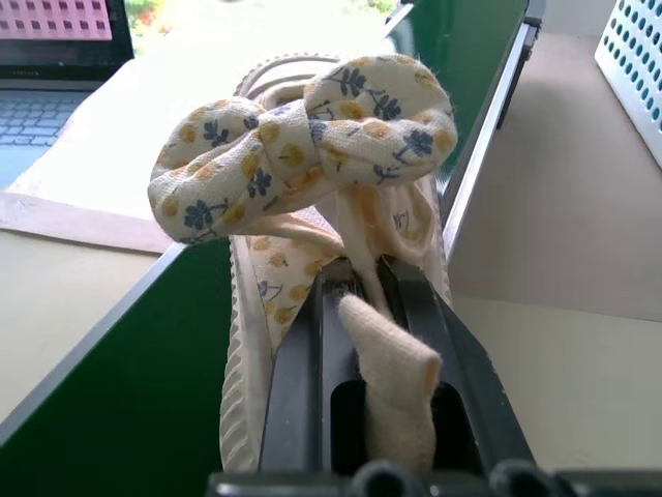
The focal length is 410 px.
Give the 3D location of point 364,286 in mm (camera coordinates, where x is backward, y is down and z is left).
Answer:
(-85, 7, -7)

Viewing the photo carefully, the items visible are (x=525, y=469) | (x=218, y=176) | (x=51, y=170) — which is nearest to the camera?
(x=525, y=469)

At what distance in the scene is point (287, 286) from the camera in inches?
4.02

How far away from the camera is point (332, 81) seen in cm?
7.9

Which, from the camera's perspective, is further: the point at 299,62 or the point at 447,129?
the point at 299,62

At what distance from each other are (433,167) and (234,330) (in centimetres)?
6.5

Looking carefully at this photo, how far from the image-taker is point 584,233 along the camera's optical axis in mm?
223

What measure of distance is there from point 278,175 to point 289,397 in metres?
0.039

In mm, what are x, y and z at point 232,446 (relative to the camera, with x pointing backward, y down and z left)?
(-90, 44, 22)

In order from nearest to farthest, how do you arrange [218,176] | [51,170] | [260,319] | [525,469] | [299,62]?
[525,469] → [218,176] → [260,319] → [299,62] → [51,170]

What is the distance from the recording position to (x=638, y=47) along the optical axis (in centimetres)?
32.5

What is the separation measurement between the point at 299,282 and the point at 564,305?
0.149m

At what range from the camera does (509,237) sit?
0.221m

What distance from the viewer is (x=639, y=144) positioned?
0.943 ft

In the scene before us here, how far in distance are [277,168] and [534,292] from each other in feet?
0.546

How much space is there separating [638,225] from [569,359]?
11.1 cm

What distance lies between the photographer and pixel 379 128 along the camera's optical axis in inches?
2.81

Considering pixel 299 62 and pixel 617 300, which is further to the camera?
pixel 617 300

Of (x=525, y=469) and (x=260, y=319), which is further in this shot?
(x=260, y=319)

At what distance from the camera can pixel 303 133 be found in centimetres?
7.3

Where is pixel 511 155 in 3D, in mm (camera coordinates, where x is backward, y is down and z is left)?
(-275, -64, -122)

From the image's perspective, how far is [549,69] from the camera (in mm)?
374
